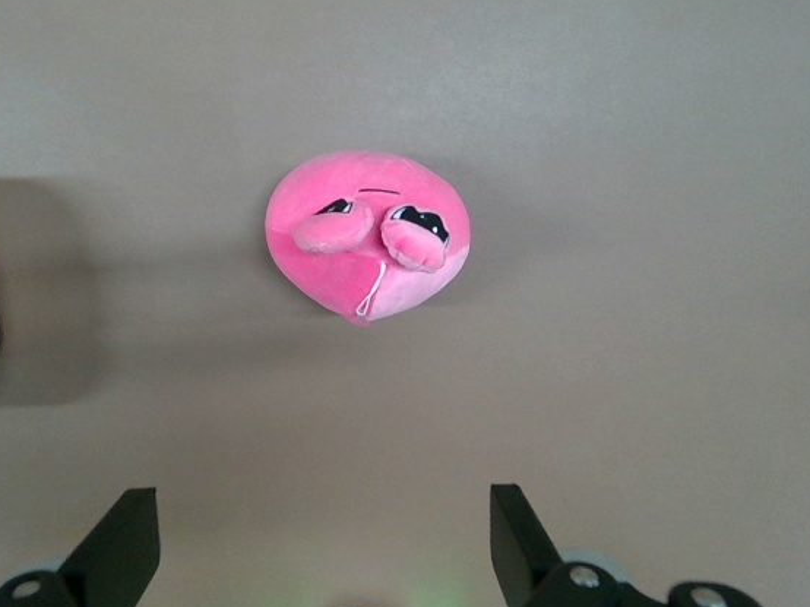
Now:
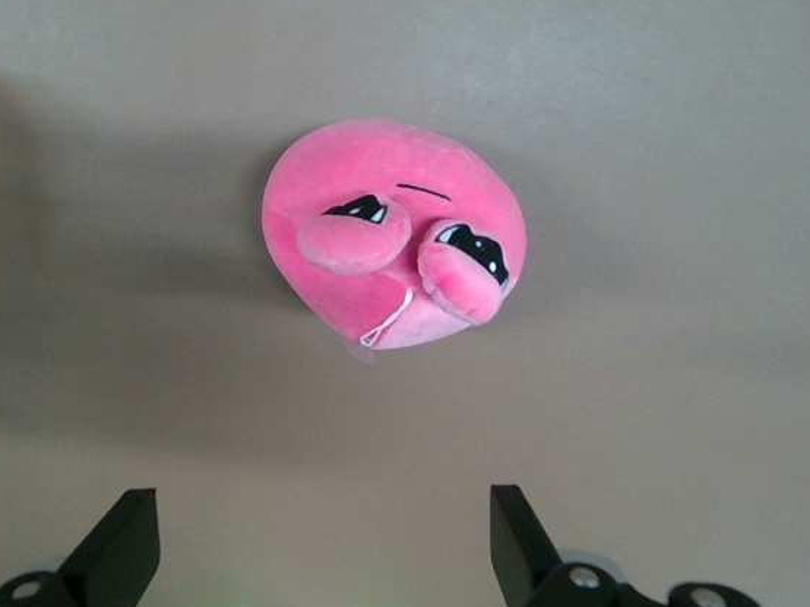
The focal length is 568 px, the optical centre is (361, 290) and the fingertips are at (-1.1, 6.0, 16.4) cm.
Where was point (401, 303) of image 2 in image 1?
[378, 273]
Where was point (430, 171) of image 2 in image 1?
[382, 177]
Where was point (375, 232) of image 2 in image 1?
[346, 218]
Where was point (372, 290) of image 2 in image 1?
[355, 269]
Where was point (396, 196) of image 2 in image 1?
[360, 198]
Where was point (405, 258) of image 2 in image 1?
[374, 238]
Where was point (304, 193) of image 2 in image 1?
[295, 211]
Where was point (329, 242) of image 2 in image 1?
[316, 231]
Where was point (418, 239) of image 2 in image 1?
[380, 221]
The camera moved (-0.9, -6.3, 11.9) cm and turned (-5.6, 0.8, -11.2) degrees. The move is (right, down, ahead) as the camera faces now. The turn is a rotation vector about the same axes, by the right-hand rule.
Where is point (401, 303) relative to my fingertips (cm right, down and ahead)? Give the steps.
Match in image 1: (378, 273)
Lens distortion: small
Corrected for the turn = (378, 273) rotated by (5.6, -0.8, 11.2) degrees = (379, 220)
Disparity in y = 220 - 303 = -83 px
Pixels from centre = 220 - 290 = -70 px
Depth = (focal length * move down - pixels from centre * move ahead) / disparity = (568 * (-6.3) - (-70) * 11.9) / (-83) = (-3578.4 - (-833)) / (-83) = -2745.4 / (-83) = 33.1 cm
Right of the camera = (x - centre x) * depth / focal length = (401 - 361) * 33.1 / 568 = 2.3 cm
Down from the camera = (y - centre y) * depth / focal length = (303 - 290) * 33.1 / 568 = 0.8 cm
Offset = (right, down, depth) - fingertips = (2.3, 0.8, 33.1) - (-1.1, 6.0, 16.4) = (3.4, -5.2, 16.7) cm
If I closed now, would that point be between the fingertips? no
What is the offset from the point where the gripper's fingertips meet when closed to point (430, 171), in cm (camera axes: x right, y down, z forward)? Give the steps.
Match in image 1: (382, 177)
Lens distortion: small
Corrected for the turn = (382, 177) rotated by (5.6, -0.8, 11.2) degrees = (402, 124)
Disparity in y = 124 - 171 = -47 px
Pixels from centre = 124 - 290 = -166 px
Depth = (focal length * move down - pixels from centre * move ahead) / disparity = (568 * (-6.3) - (-166) * 11.9) / (-47) = (-3578.4 - (-1975.4)) / (-47) = -1603 / (-47) = 34.1 cm
Right of the camera = (x - centre x) * depth / focal length = (430 - 361) * 34.1 / 568 = 4.1 cm
Down from the camera = (y - centre y) * depth / focal length = (171 - 290) * 34.1 / 568 = -7.1 cm
Offset = (right, down, depth) - fingertips = (4.1, -7.1, 34.1) - (-1.1, 6.0, 16.4) = (5.2, -13.1, 17.7) cm
If I closed now, would that point be between the fingertips? no
